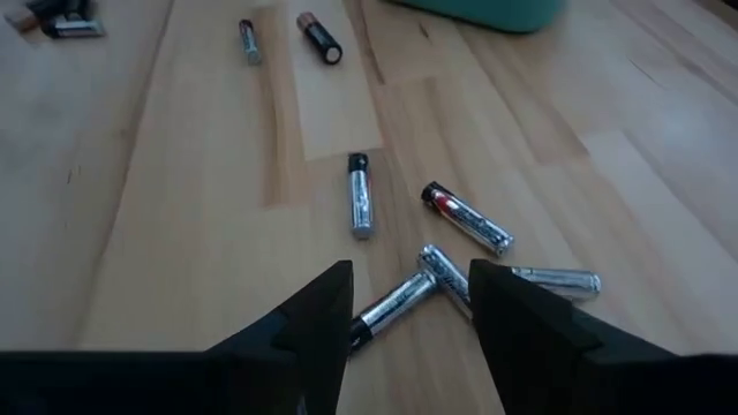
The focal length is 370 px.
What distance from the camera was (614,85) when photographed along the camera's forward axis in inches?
8.29

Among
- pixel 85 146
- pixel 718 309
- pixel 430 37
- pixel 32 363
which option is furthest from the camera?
pixel 430 37

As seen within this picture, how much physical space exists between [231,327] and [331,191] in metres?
0.073

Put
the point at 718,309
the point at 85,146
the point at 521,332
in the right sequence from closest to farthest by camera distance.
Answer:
the point at 521,332 → the point at 718,309 → the point at 85,146

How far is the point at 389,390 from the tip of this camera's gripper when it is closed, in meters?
0.046

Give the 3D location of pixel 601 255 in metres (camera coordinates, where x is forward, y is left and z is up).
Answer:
(0.150, -0.093, -0.018)

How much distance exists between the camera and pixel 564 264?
149 millimetres

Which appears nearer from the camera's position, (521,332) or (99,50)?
(521,332)

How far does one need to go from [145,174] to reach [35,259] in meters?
0.059

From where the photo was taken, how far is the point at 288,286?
151mm

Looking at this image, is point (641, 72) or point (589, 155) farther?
point (641, 72)

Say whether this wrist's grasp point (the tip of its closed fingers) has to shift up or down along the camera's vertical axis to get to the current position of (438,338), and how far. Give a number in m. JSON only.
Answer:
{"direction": "down", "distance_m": 0.028}

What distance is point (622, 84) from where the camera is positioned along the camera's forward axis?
0.692ft

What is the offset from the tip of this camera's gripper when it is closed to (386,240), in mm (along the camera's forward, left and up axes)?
(52, 4, 5)

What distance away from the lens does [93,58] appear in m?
0.264

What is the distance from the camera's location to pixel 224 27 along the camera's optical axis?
27.7 centimetres

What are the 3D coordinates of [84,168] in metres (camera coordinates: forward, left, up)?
(0.198, 0.154, 0.022)

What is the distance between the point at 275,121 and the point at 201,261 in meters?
0.090

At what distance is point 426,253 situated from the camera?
0.485 feet

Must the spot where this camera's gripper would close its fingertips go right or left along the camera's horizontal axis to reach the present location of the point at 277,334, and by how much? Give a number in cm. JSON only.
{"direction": "left", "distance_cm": 2.6}

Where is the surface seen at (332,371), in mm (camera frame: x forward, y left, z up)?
(79, 8, -34)

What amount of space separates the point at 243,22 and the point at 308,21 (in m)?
0.050

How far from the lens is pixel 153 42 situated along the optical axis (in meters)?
0.271

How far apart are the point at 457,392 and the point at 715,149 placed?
173mm

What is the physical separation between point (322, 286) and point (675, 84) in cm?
23.6

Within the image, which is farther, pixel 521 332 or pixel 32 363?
pixel 521 332

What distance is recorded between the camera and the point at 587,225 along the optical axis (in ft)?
0.522
